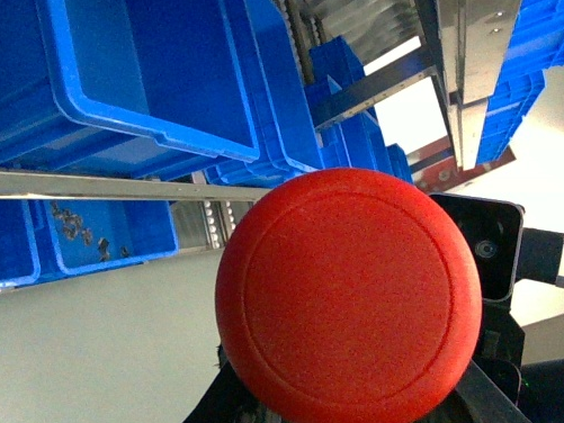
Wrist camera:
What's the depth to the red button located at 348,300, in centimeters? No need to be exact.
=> 6 cm.
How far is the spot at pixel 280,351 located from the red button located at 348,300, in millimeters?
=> 12 mm.
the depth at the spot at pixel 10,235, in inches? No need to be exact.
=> 34 in.
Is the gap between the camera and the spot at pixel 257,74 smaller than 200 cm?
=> Yes.
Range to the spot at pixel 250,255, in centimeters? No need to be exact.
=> 7 cm.
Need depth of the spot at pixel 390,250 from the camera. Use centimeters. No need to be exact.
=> 6 cm.
